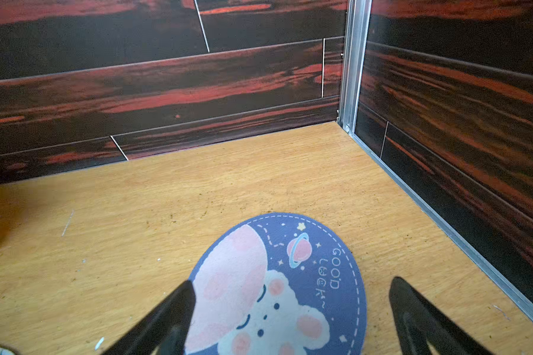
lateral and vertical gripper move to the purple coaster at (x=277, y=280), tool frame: left 1 cm, down 9 cm
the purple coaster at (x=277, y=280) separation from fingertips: 12 cm
